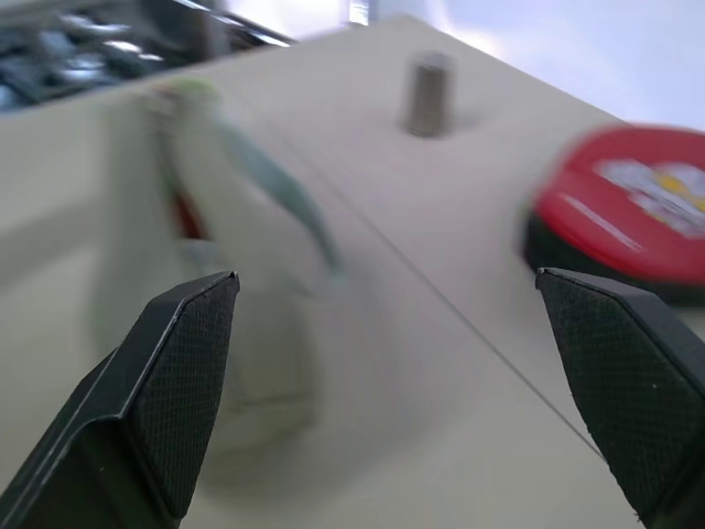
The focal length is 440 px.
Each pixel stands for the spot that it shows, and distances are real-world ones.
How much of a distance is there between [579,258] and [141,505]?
0.36 metres

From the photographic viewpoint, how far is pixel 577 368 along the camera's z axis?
0.285 feet

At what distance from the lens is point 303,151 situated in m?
0.55

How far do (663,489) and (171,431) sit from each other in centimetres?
7.4

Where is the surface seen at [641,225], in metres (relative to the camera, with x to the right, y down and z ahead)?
(0.243, -0.032, 0.354)

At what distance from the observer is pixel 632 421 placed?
0.228 feet

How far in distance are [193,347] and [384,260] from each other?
13.50 inches

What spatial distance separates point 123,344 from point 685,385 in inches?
3.23

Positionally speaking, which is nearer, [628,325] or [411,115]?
[628,325]

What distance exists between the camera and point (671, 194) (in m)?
0.38

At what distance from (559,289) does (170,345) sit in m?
0.08

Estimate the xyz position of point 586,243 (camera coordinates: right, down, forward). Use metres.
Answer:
(0.193, -0.017, 0.347)

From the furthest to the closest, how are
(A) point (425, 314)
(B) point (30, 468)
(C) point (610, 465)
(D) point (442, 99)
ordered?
(D) point (442, 99) → (A) point (425, 314) → (C) point (610, 465) → (B) point (30, 468)

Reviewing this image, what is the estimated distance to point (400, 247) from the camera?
42.5 cm

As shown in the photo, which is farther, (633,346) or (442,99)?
(442,99)

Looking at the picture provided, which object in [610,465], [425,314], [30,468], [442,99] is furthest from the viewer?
[442,99]

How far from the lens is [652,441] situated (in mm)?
65

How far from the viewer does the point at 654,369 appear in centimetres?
6.5

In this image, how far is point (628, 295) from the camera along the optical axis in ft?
0.25

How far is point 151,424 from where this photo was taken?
6.1cm

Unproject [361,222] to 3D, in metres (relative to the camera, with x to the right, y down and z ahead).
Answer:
(0.016, -0.044, 0.455)

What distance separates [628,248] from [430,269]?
6.27 inches
